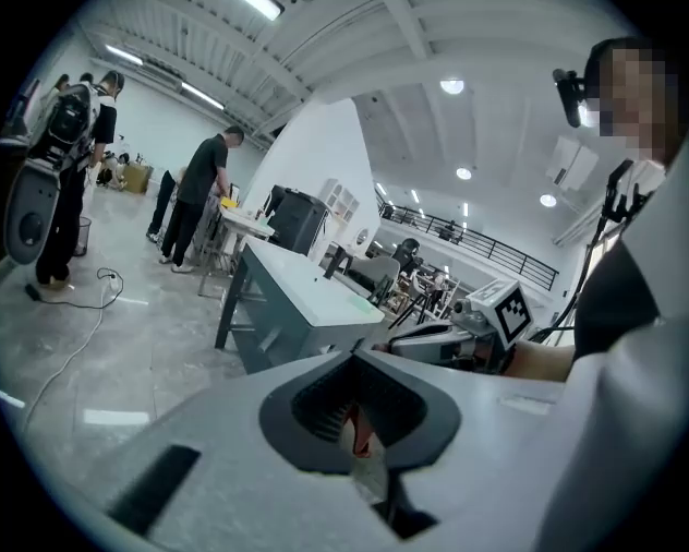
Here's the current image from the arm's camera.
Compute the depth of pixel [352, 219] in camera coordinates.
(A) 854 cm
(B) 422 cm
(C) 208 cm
B
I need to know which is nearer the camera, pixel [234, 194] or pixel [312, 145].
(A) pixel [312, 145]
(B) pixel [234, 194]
B
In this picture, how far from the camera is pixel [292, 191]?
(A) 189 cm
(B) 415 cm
A
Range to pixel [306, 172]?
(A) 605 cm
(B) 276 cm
B
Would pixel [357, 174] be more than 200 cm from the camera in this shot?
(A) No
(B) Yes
B
